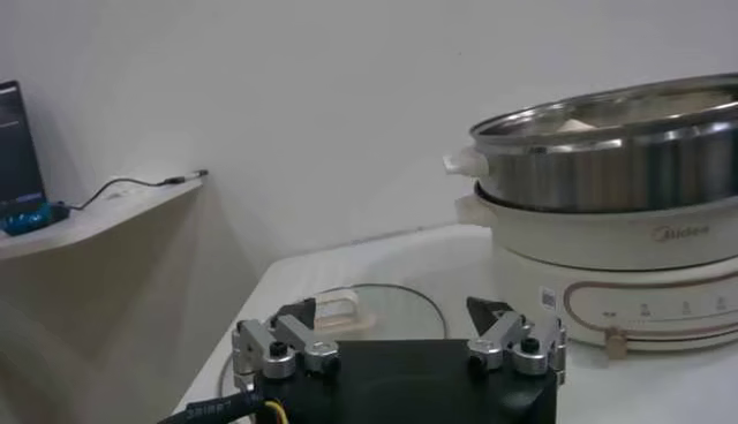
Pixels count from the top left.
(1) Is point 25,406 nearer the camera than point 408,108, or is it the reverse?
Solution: Point 408,108 is the nearer one.
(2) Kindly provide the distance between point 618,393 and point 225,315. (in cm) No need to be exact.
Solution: They're about 80 cm apart.
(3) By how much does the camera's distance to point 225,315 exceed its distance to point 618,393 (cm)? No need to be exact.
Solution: I'd say 58 cm.
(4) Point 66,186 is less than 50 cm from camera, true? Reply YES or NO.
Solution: NO
